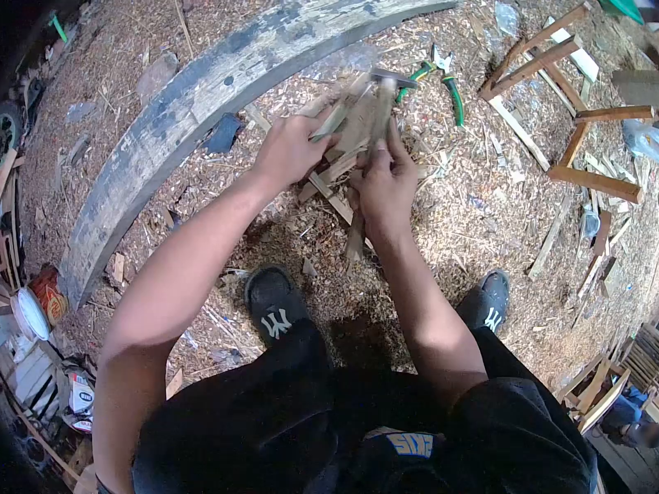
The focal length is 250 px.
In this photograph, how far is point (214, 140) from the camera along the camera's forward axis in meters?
0.360

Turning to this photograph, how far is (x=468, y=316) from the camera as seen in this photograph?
467 mm

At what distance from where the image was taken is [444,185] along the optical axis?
0.404m

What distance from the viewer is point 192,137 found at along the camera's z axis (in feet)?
1.093

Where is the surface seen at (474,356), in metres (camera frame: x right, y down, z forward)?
(0.191, 0.147, 0.274)

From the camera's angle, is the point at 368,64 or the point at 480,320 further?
the point at 480,320

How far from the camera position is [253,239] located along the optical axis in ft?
1.458

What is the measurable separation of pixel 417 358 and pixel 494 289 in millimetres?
274

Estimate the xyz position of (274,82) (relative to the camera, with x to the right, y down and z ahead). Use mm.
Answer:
(-98, -271, 346)

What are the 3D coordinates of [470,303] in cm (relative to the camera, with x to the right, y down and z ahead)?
(29.7, 12.0, 46.5)

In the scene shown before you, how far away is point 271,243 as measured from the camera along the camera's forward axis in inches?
17.70

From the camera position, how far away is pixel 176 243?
0.223 m

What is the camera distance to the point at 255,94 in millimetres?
346

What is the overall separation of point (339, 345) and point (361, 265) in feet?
0.624

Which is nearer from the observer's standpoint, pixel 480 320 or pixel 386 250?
pixel 386 250

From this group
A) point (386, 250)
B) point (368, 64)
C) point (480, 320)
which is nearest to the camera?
point (386, 250)

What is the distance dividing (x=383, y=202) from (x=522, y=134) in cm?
37.4

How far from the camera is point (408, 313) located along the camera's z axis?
0.963ft

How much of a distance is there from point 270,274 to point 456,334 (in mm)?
332

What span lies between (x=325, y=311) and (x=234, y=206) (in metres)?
0.309

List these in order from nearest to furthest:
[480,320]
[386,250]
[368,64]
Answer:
1. [386,250]
2. [368,64]
3. [480,320]

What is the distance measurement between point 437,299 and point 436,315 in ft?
0.067

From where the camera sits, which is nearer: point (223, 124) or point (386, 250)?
point (386, 250)
